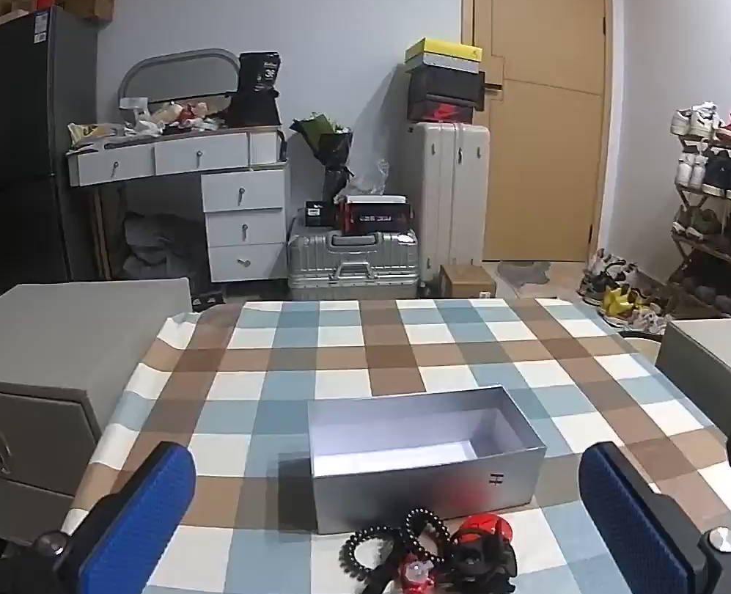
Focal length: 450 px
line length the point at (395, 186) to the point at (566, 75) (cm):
116.7
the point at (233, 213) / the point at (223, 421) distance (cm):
145.1
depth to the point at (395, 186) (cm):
219.6
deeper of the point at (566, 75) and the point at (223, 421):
point at (566, 75)
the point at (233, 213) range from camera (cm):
176.6
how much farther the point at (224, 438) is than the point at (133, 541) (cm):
34.9
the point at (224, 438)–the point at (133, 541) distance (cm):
37.3
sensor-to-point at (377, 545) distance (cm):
30.5
